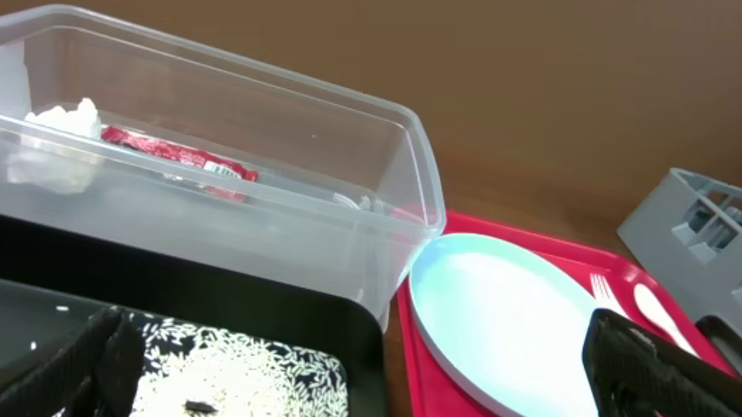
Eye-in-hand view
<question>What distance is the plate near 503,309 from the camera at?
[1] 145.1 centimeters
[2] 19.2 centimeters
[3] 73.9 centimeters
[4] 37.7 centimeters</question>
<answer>4</answer>
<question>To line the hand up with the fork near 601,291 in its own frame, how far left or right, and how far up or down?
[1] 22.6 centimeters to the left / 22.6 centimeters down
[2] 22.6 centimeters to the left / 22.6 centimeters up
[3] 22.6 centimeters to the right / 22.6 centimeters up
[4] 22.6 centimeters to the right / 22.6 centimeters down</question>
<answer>4</answer>
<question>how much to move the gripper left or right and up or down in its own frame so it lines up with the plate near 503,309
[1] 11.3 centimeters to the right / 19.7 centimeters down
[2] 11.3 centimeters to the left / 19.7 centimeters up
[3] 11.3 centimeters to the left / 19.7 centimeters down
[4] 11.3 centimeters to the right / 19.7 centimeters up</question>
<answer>1</answer>
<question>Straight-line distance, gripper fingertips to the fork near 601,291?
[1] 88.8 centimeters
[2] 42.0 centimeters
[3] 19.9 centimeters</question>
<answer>2</answer>
